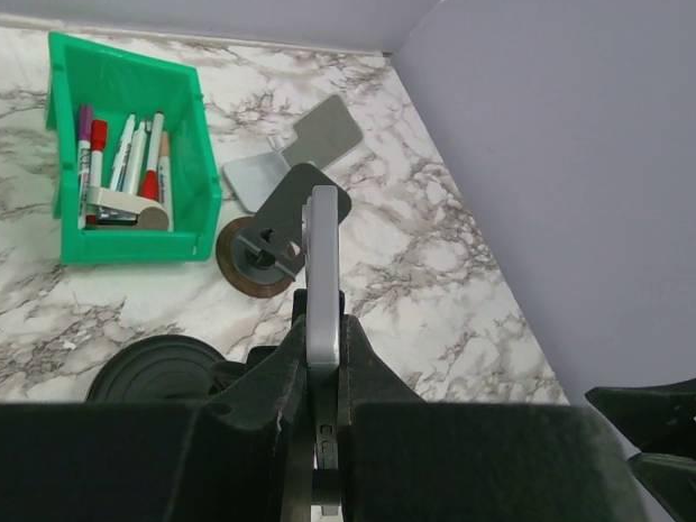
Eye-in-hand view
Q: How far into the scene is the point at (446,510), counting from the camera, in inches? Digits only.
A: 1.1
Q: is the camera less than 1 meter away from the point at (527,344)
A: Yes.
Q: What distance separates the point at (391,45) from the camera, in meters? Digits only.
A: 0.814
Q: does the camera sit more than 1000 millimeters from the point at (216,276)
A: No.
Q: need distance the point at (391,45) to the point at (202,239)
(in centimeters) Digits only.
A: 60.0
